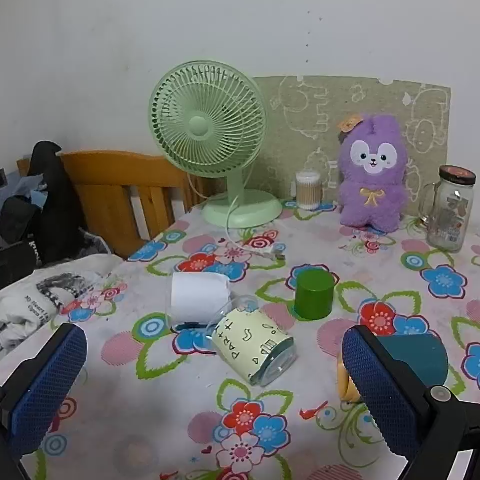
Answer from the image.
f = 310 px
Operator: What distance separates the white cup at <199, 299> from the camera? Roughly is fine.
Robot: 35 cm
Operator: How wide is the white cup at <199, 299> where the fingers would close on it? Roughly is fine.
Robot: 7 cm
